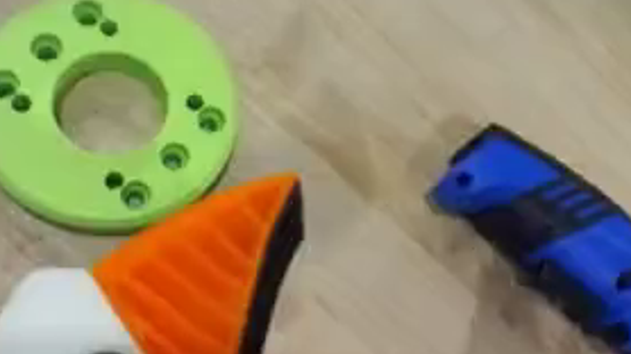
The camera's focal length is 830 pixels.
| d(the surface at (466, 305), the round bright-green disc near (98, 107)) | 16.6 centimeters |
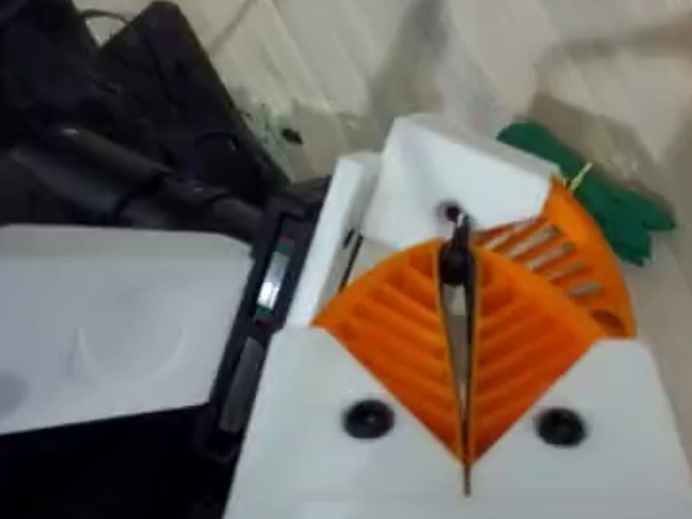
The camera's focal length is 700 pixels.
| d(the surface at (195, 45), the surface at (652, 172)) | 28.5 centimeters |
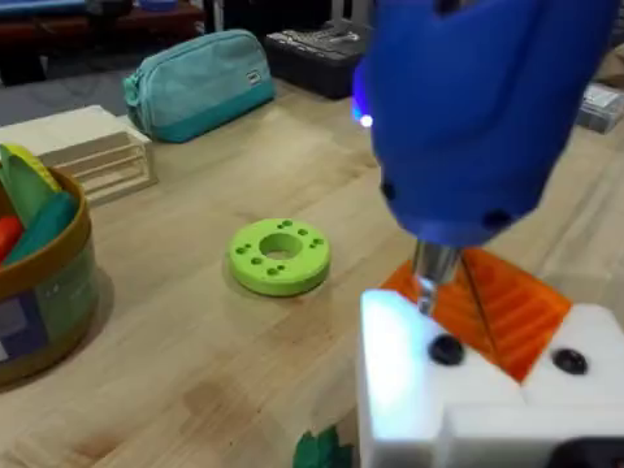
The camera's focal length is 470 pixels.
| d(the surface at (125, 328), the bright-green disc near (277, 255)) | 13.9 centimeters |
